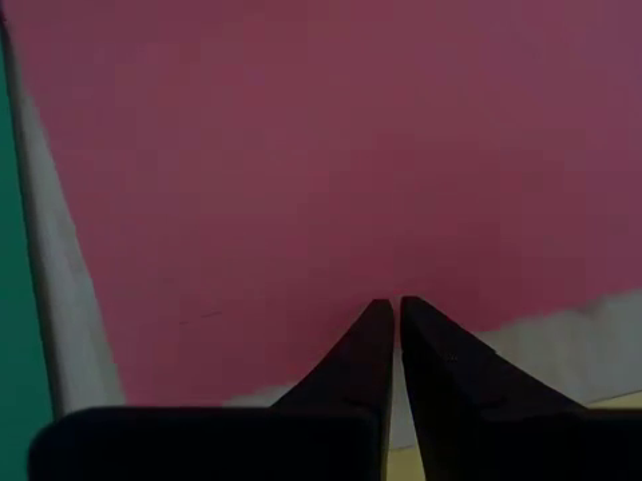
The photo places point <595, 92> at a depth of 107 millimetres.
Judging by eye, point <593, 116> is 108 millimetres from the camera.
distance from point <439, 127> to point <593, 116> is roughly 40 millimetres
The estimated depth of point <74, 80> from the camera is 126 millimetres.
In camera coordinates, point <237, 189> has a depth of 121 millimetres.
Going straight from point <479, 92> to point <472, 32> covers 16 millimetres.
